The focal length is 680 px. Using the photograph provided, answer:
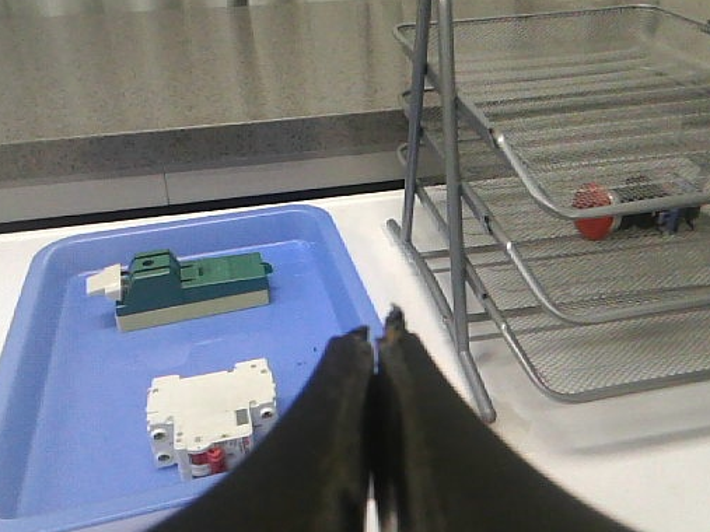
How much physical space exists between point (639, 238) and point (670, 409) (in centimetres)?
19.9

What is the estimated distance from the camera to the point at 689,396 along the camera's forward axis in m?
0.46

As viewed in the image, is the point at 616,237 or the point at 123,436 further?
the point at 616,237

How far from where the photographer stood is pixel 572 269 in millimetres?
579

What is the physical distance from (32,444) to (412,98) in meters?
0.36

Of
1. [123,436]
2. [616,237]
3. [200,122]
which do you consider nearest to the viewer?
[123,436]

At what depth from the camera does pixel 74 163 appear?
685 mm

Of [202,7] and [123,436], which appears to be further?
[202,7]

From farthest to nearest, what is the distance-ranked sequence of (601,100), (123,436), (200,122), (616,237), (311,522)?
(200,122) → (616,237) → (601,100) → (123,436) → (311,522)

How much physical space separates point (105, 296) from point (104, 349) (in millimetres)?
41

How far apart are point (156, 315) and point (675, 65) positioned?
49.7 cm

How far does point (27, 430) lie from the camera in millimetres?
459

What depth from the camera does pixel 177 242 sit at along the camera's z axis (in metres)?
0.65

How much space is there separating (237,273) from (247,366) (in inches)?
4.96

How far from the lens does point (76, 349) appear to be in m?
0.54

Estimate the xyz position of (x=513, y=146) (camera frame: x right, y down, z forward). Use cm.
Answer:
(9.0, -6.8, 38.6)

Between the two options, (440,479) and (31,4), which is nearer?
(440,479)

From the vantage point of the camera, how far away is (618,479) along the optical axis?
41.8 cm

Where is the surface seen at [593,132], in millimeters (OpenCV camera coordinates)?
(171, -96, 487)

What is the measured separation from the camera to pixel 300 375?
1.660ft

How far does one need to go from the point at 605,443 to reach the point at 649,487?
3.8 cm

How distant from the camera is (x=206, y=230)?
0.65 m

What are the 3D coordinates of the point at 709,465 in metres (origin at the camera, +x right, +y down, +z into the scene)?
(0.212, 0.119, 0.417)
